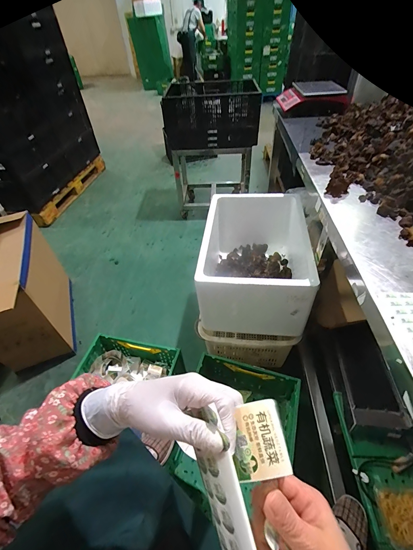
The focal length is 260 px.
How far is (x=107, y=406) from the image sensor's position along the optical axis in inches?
10.70

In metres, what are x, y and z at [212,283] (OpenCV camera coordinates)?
(0.019, 0.027, 0.877)

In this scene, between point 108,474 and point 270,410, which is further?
point 108,474

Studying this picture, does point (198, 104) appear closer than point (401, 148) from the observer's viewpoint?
No

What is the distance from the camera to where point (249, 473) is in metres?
0.23

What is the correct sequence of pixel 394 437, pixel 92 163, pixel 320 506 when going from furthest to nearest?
pixel 92 163 > pixel 394 437 > pixel 320 506

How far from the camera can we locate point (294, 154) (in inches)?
42.36

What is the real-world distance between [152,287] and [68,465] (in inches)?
55.97

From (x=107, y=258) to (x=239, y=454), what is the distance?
1788 mm

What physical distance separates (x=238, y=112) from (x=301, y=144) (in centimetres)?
63.5

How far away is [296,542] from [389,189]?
2.775 feet

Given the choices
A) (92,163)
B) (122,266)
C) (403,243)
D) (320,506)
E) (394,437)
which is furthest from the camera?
(92,163)

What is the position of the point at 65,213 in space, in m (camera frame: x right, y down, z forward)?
(-1.264, -0.552, 2.367)

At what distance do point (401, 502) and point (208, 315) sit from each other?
75.2 cm

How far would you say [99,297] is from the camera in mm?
1590

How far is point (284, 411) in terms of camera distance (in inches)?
42.01

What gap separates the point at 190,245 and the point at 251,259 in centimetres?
67.4

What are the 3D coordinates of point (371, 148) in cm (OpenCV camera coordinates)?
(55.8, -42.8, 89.4)

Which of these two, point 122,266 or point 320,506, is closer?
point 320,506

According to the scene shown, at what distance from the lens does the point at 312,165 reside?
0.98 m

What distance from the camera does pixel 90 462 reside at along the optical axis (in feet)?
0.87

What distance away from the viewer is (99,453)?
27.3cm

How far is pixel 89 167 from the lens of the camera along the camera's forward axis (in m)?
2.50
